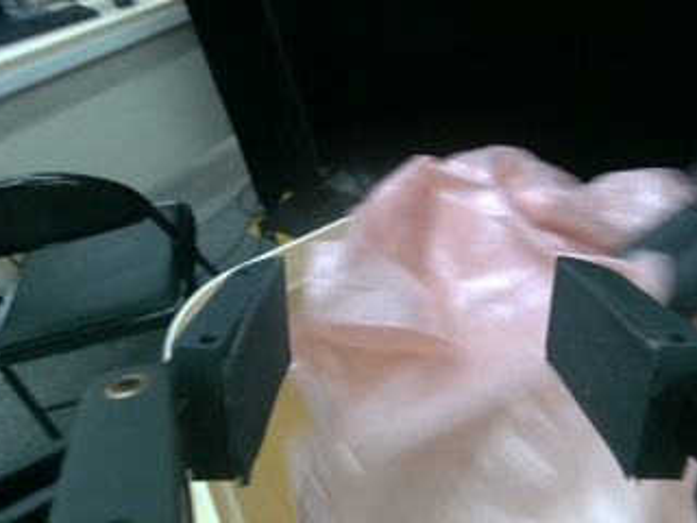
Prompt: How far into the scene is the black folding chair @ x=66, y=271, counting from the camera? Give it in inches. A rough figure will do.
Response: 42 in

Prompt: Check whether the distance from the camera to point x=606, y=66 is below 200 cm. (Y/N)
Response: Y

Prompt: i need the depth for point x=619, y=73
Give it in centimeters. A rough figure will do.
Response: 100 cm

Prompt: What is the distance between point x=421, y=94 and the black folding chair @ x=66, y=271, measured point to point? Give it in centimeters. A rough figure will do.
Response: 104 cm

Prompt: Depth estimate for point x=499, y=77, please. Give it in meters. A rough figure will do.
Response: 1.19 m

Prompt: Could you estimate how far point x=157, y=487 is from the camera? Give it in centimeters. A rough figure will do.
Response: 5 cm

